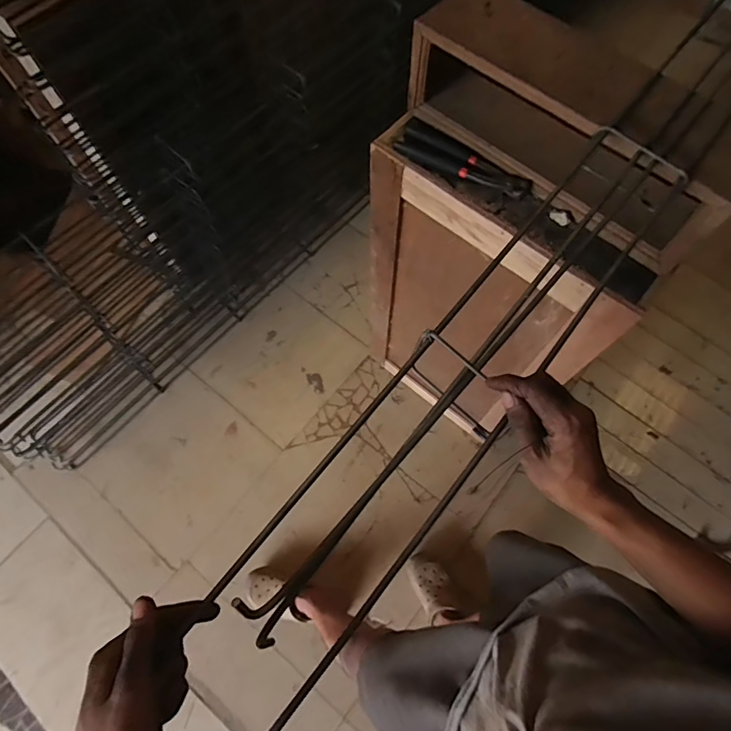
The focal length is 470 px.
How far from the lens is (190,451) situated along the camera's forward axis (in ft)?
4.920

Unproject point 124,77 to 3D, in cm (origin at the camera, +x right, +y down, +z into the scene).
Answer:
(-51.5, -61.7, 99.7)

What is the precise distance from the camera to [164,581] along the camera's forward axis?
4.332ft

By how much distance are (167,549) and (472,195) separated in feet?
4.212

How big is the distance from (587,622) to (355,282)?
141.2cm

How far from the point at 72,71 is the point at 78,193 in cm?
88.7

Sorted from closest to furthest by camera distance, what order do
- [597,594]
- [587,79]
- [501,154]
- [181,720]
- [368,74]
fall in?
[597,594]
[587,79]
[501,154]
[181,720]
[368,74]

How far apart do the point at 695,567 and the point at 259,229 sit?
5.317 ft

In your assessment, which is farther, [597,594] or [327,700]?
[327,700]

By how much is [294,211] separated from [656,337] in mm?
1395

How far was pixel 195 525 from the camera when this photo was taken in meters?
1.405

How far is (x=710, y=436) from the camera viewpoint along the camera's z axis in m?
1.544

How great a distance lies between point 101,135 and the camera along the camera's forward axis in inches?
42.90

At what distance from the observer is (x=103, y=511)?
4.686 ft

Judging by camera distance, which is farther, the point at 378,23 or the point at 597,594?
the point at 378,23

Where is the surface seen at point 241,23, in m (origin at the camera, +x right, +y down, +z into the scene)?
(-0.324, -0.894, 1.219)

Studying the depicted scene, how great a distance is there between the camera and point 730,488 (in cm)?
147.9

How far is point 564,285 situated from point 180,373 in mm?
1283

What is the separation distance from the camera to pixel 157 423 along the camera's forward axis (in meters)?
1.530

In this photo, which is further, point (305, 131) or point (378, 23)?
point (305, 131)

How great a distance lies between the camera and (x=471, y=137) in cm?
74.1

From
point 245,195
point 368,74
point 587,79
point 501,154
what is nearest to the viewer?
point 587,79

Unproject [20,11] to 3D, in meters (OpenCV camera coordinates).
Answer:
(-0.642, -0.658, 0.866)
